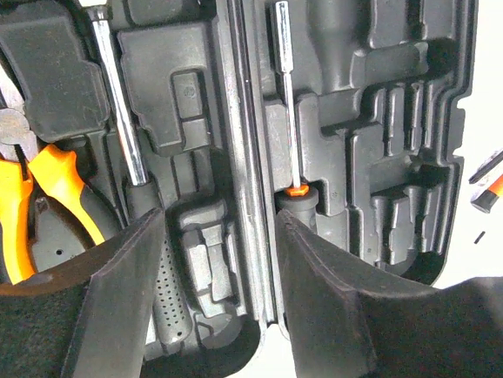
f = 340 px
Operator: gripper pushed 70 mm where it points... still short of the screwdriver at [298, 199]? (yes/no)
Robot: No
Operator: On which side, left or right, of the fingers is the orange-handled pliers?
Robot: Left
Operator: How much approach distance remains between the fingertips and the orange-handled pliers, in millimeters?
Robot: 9 mm
